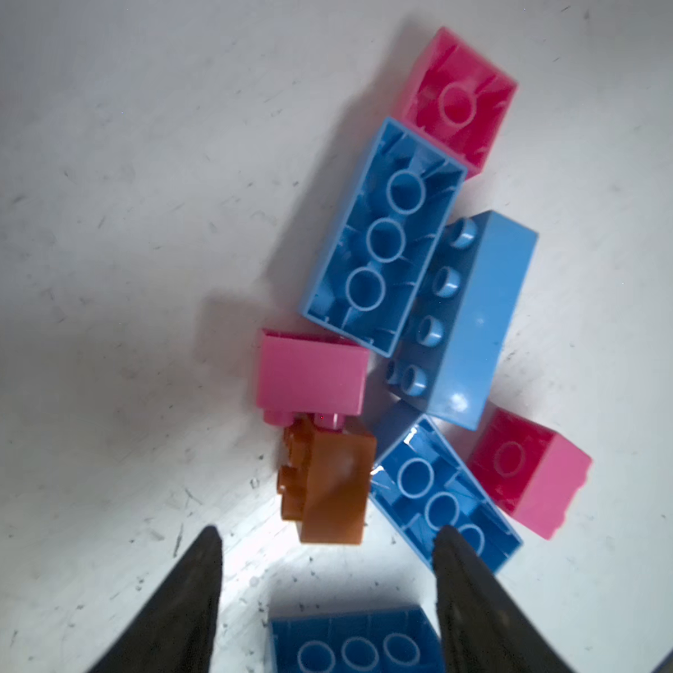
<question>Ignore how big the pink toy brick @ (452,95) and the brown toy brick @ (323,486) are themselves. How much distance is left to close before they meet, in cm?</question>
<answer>8.3</answer>
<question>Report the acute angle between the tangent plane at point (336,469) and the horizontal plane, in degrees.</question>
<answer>3</answer>
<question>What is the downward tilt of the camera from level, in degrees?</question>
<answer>75</answer>
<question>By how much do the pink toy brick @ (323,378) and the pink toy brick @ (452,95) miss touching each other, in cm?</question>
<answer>6.5</answer>
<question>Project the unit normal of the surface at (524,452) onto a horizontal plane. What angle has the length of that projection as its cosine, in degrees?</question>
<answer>1</answer>
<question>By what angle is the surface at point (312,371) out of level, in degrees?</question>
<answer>2</answer>
